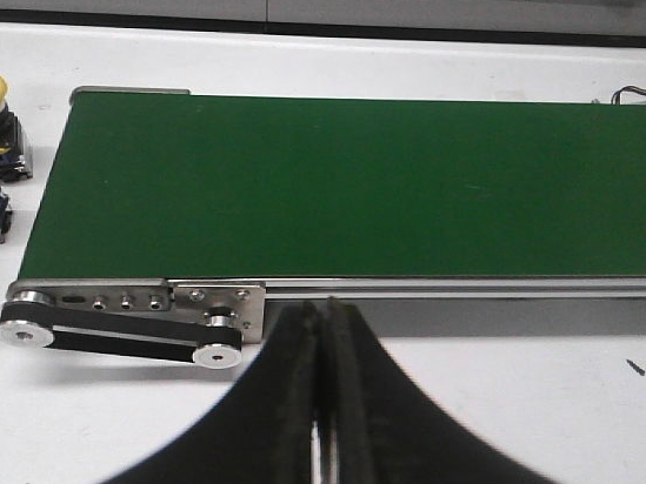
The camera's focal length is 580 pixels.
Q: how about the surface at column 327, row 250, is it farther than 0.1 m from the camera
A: yes
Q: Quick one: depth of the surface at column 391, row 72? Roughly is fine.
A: approx. 0.54 m
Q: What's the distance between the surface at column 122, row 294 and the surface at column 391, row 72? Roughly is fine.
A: approx. 0.35 m
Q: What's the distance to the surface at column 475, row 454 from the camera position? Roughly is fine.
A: approx. 0.06 m
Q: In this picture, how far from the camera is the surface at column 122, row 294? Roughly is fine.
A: approx. 0.31 m
